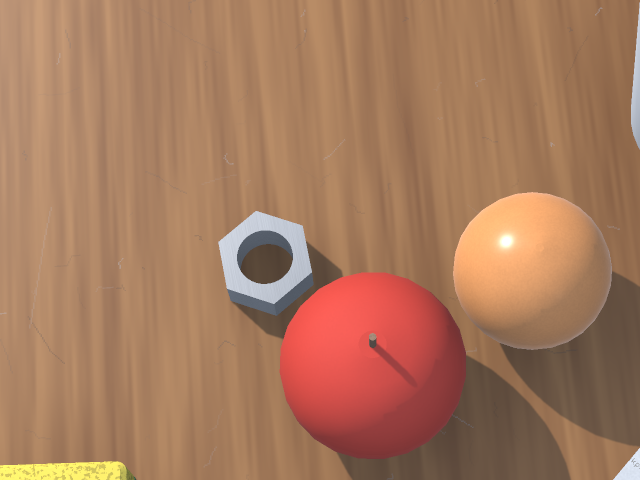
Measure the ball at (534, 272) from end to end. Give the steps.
Real span ≈ 5.5 cm
Edge pixels: (477, 215), (588, 326)
Span in pixels = √((588 − 477)² + (326 − 215)²) = 157 px
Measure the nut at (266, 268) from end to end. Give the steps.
Real span ≈ 3.9 cm
Edge pixels: (256, 211), (275, 314)
Span in pixels = √((275 − 256)² + (314 − 211)²) = 105 px
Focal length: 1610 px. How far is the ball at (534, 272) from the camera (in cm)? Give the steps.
Distance = focal length × real span / span in pixels = 1610 × 5.5 / 157 = 56.4 cm
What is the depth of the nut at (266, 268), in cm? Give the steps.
Distance = focal length × real span / span in pixels = 1610 × 3.9 / 105 = 59.8 cm
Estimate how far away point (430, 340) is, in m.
0.545
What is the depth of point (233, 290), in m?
0.593
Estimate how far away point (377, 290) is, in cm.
55.1
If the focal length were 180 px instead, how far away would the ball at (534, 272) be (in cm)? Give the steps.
Distance = focal length × real span / span in pixels = 180 × 5.5 / 157 = 6.3 cm
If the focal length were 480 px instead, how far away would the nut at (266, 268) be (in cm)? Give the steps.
Distance = focal length × real span / span in pixels = 480 × 3.9 / 105 = 17.8 cm
